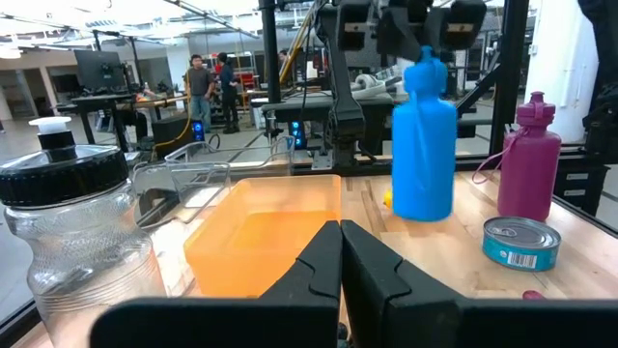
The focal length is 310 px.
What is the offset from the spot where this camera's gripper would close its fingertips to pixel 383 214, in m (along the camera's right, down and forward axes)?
(0.118, 0.046, 0.447)

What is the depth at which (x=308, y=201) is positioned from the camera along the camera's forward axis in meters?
0.583

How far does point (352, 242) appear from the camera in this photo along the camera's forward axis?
87 mm

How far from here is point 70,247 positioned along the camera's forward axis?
192 millimetres

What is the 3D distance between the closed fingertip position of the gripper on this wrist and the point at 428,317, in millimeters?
65

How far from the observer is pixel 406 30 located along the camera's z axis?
1.222 feet

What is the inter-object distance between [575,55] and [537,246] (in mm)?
3908

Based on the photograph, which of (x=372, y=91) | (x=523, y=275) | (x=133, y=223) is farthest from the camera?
(x=372, y=91)

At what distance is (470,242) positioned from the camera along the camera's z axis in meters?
0.446

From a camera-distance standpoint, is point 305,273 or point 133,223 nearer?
point 305,273

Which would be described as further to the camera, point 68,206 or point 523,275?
point 523,275

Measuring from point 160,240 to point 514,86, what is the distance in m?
0.767

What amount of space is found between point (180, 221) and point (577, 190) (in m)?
0.885

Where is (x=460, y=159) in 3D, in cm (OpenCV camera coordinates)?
(37.5, -4.6, 78.8)

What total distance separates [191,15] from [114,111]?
6.230 feet

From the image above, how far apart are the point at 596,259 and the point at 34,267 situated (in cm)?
56.6

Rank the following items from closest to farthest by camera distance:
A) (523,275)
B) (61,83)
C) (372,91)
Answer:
(523,275), (372,91), (61,83)

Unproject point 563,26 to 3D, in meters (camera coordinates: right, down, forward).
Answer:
(2.544, -1.522, 3.129)

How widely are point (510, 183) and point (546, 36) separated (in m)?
3.890

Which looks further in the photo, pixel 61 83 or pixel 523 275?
pixel 61 83

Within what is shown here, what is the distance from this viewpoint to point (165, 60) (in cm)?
468.9

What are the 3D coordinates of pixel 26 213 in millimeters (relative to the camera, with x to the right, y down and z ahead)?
(-167, 21, 181)

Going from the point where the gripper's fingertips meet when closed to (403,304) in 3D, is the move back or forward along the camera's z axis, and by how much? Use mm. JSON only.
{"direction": "back", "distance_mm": 54}

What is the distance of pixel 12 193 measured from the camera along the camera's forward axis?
17.6cm

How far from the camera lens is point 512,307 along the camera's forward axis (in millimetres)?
35

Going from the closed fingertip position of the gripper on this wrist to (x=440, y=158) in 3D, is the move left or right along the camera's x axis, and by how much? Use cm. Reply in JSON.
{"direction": "right", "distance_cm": 13.3}

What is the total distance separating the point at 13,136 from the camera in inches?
158.74
